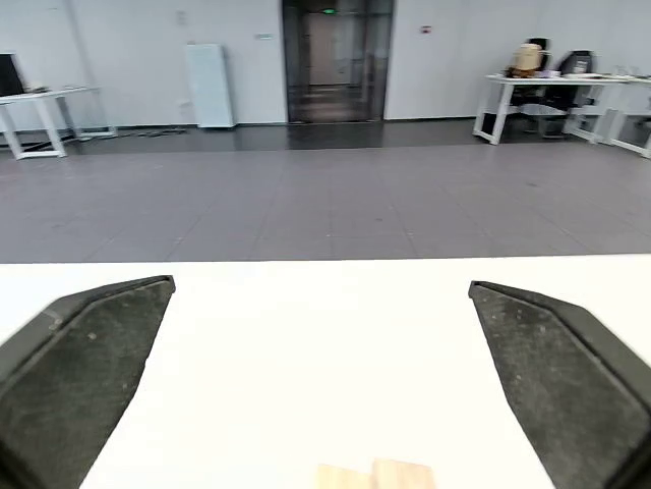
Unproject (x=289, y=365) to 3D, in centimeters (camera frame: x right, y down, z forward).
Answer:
(-3.0, 8.8, 26.7)

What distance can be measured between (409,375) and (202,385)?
0.170 metres

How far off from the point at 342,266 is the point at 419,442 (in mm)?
218

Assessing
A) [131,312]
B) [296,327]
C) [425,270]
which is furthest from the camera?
[425,270]

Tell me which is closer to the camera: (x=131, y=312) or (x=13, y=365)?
(x=13, y=365)

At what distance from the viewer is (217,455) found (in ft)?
0.678

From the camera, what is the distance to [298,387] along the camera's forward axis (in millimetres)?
248

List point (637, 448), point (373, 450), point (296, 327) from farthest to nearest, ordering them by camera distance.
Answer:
point (296, 327) → point (373, 450) → point (637, 448)

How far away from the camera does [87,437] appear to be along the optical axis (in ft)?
0.207

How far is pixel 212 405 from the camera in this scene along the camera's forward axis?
23.7 cm

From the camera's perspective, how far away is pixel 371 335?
29.3 centimetres

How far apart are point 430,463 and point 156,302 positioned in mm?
199

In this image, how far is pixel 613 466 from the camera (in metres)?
0.050

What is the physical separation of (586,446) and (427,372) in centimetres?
21.3

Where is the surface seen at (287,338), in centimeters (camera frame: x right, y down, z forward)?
(-3.5, 7.2, 29.2)

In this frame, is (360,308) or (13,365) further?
(360,308)

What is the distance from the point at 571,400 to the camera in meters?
0.060

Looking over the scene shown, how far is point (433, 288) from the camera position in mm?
350

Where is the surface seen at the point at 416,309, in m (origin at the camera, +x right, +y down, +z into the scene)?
(0.097, 0.048, 0.323)

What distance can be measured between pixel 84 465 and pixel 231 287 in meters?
0.301

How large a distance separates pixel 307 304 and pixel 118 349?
0.856 ft

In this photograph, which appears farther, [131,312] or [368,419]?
[368,419]

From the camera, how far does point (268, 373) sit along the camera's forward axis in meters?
0.260
